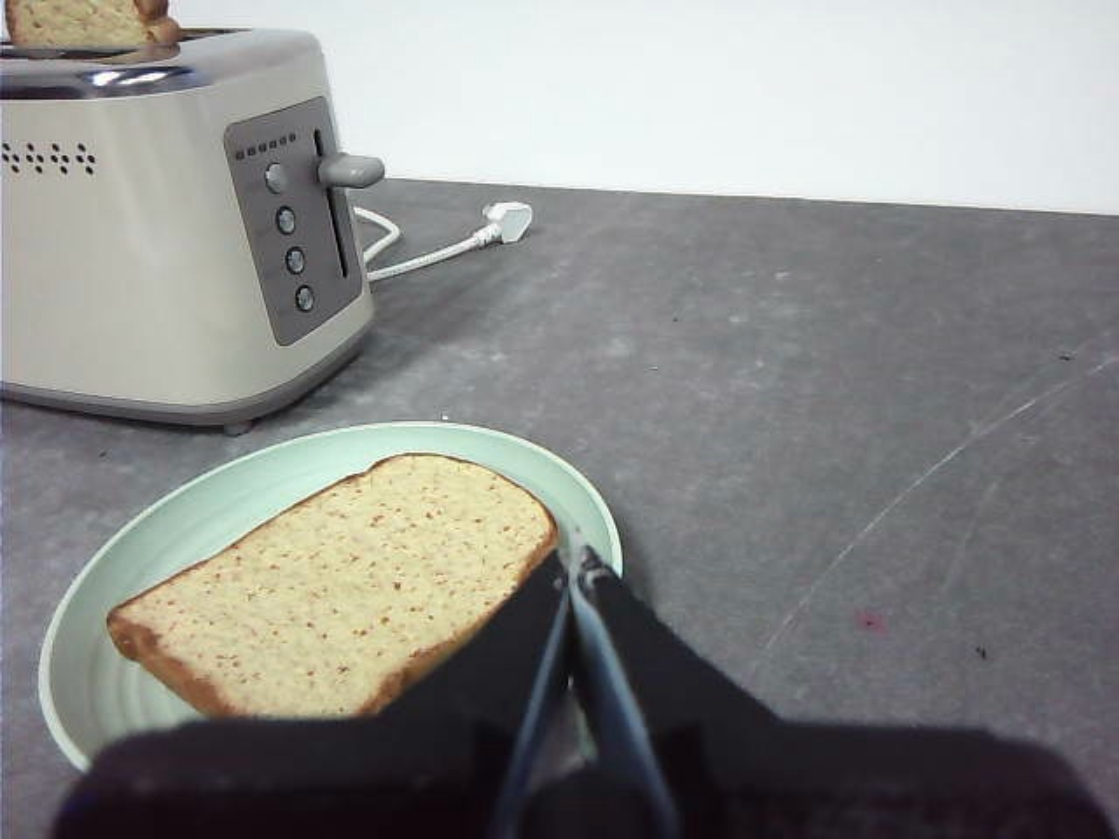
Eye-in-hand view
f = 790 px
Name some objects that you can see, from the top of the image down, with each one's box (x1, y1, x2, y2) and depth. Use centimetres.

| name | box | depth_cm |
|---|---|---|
| beige toaster | [0, 30, 383, 426] | 35.7 |
| white power plug | [355, 201, 533, 283] | 65.7 |
| light green plate | [38, 423, 622, 769] | 25.5 |
| bread slice | [107, 453, 558, 717] | 28.2 |

